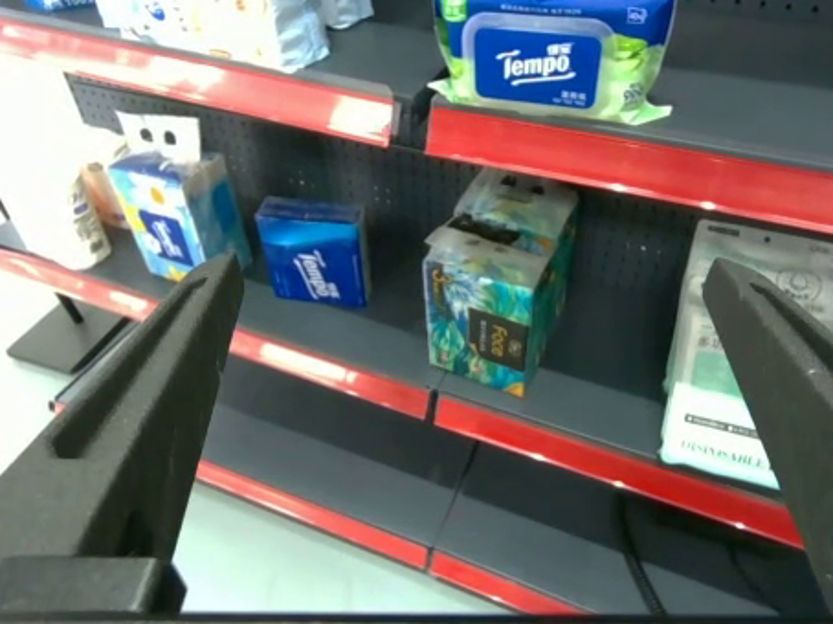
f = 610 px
Tell me the width of the blue box at x=312, y=254 in the real world. I need it in cm. 14.5cm
How far into the scene is the pouch at x=707, y=390, counting from the camera, in cm? 68.6cm
whats closer to the camera the blue box at x=312, y=254 or the wipes pack at x=553, y=46 the wipes pack
What depth would a depth sensor at the camera report for the green box at x=498, y=285, in cm? 64.7cm
